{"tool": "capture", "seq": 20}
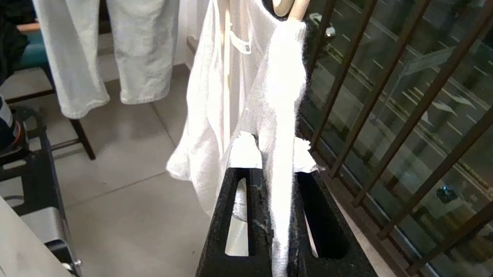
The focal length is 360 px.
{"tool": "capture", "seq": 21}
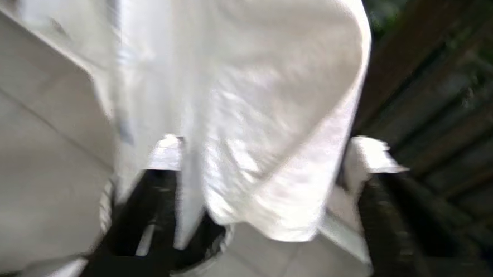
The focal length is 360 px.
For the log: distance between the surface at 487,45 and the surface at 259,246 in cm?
93.5

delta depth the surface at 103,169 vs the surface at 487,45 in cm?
60.5

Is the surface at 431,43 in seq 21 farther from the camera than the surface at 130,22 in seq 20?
nope

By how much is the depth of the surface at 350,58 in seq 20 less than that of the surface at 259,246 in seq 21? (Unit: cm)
28.8

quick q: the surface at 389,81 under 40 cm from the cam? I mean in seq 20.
nope

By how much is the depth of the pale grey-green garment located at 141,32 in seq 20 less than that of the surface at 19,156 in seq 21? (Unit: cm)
19.5

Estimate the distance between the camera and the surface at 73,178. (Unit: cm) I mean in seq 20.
144.4

